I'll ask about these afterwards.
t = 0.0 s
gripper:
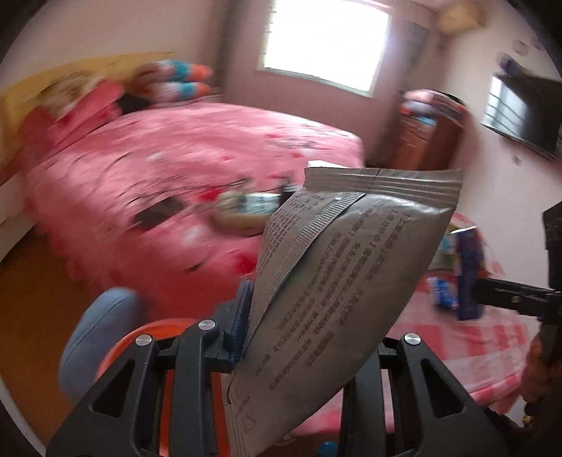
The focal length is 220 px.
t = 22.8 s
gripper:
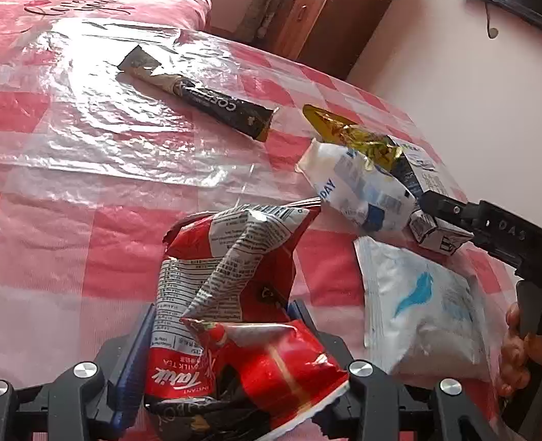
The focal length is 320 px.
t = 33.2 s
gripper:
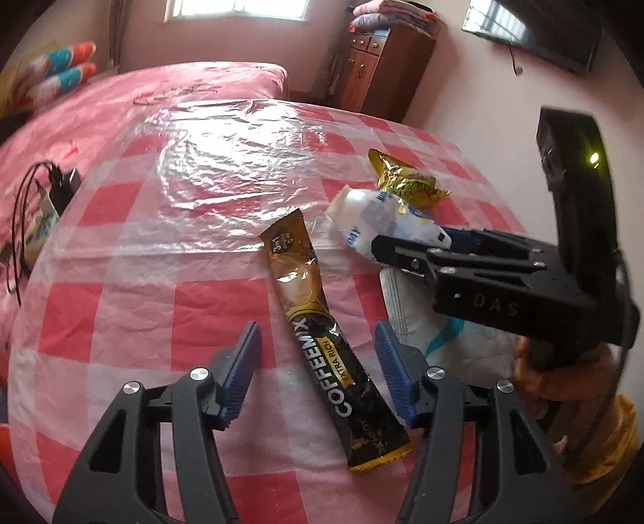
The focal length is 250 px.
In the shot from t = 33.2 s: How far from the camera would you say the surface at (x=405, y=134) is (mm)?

around 380 mm

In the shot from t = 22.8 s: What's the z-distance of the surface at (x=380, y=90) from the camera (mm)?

around 1304 mm

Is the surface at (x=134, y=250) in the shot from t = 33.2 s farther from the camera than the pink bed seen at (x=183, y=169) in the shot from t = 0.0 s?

no

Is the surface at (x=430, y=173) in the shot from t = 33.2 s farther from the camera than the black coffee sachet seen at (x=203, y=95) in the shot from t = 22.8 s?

yes

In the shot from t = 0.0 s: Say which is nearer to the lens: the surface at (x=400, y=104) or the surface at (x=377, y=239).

the surface at (x=377, y=239)

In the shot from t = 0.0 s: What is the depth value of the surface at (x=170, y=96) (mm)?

around 1397 mm

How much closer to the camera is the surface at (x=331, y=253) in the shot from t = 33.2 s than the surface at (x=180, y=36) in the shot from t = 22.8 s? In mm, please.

180 mm

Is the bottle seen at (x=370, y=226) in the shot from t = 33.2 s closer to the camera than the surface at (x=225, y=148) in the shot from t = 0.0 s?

yes

